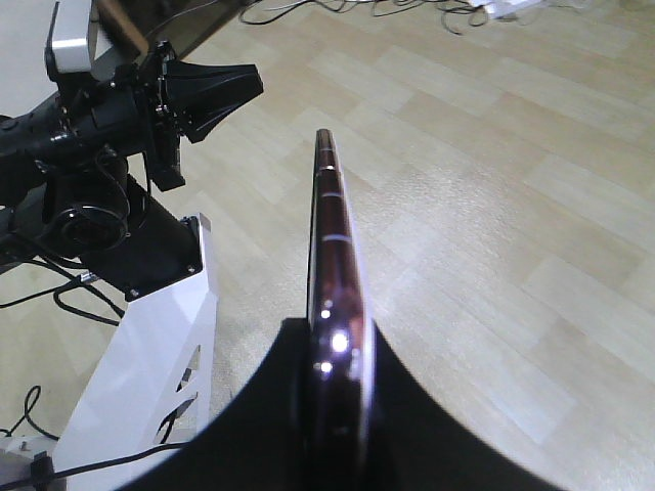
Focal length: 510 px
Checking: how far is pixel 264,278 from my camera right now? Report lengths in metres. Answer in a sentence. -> In this image, the depth of pixel 264,278 is roughly 1.040 meters.
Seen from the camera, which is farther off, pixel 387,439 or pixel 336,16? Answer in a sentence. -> Of the pair pixel 387,439 and pixel 336,16, the one farther out is pixel 336,16.
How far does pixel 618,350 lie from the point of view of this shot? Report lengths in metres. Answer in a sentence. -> From where the picture was taken, pixel 618,350 is about 1.062 meters away.
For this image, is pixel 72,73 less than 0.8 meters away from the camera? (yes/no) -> yes
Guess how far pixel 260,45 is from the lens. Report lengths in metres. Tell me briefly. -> The image puts pixel 260,45 at a depth of 2.194 meters.
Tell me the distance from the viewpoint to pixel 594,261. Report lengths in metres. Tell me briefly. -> The distance from the camera to pixel 594,261 is 1.184 meters.
